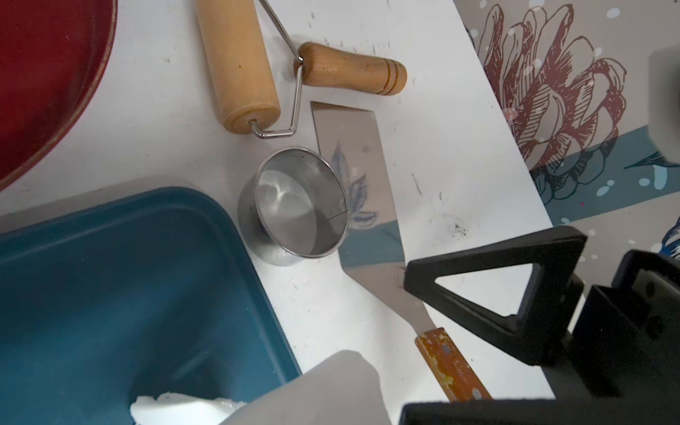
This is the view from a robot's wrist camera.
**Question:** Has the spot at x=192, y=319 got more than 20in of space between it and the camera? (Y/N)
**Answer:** N

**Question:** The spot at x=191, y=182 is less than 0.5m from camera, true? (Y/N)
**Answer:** Y

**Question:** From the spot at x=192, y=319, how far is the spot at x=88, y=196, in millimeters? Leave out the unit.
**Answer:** 85

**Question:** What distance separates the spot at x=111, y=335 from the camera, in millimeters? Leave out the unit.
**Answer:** 165

